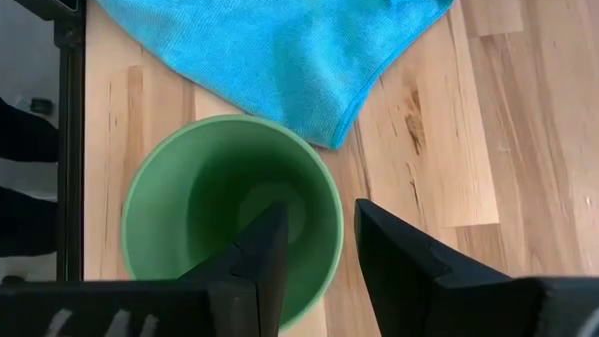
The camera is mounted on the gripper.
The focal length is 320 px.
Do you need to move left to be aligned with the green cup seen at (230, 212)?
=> Yes.
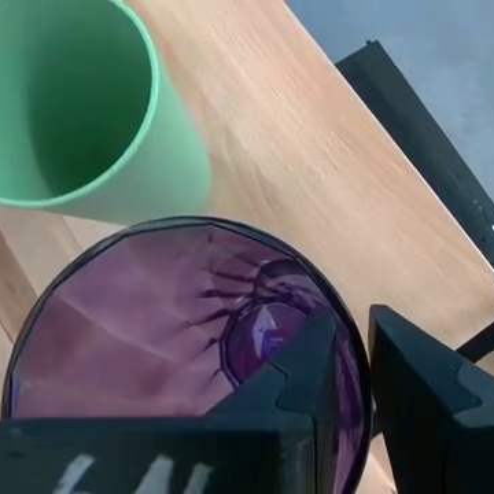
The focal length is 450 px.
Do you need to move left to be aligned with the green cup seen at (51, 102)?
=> Yes.
